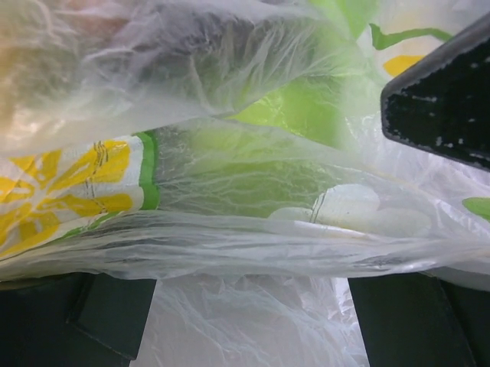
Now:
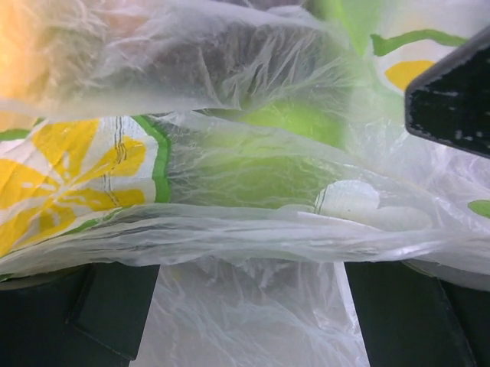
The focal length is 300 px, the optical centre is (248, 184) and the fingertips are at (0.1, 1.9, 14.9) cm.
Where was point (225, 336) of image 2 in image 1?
[208, 324]
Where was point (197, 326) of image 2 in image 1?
[180, 313]
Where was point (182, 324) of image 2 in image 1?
[164, 312]
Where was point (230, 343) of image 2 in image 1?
[214, 331]
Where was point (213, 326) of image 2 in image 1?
[195, 313]
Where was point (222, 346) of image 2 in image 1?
[207, 334]
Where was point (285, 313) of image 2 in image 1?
[271, 300]
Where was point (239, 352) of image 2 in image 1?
[223, 340]
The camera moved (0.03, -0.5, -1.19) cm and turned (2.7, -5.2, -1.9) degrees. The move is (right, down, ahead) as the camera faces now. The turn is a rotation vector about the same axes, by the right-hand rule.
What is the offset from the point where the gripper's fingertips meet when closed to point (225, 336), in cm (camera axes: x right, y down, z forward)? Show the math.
In image 1: (208, 324)
Lens distortion: small
Corrected for the turn = (208, 324) rotated by (-2.7, 5.2, 1.9) degrees = (230, 339)
Disparity in x = 230 - 225 = 5 px, too small to triangulate
Depth ≈ 17.6 cm
Right of the camera = (x - centre x) * depth / focal length = (225 - 248) * 17.6 / 300 = -1.3 cm
Down from the camera = (y - centre y) * depth / focal length = (336 - 184) * 17.6 / 300 = 8.9 cm
Offset = (right, down, depth) - fingertips = (-1.3, 8.9, 17.6) - (0.1, 1.9, 14.9) = (-1.4, 7.0, 2.7) cm
Would the fingertips close on that exact spot? no
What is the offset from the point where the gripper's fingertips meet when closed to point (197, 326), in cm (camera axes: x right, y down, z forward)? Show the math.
In image 1: (180, 313)
Lens distortion: small
Corrected for the turn = (180, 313) rotated by (-2.7, 5.2, 1.9) degrees = (203, 326)
Disparity in x = 203 - 197 = 6 px, too small to triangulate
Depth ≈ 17.3 cm
Right of the camera = (x - centre x) * depth / focal length = (197 - 248) * 17.3 / 300 = -2.9 cm
Down from the camera = (y - centre y) * depth / focal length = (326 - 184) * 17.3 / 300 = 8.2 cm
Offset = (right, down, depth) - fingertips = (-2.9, 8.2, 17.3) - (0.1, 1.9, 14.9) = (-3.0, 6.3, 2.4) cm
Would the fingertips close on that exact spot? no
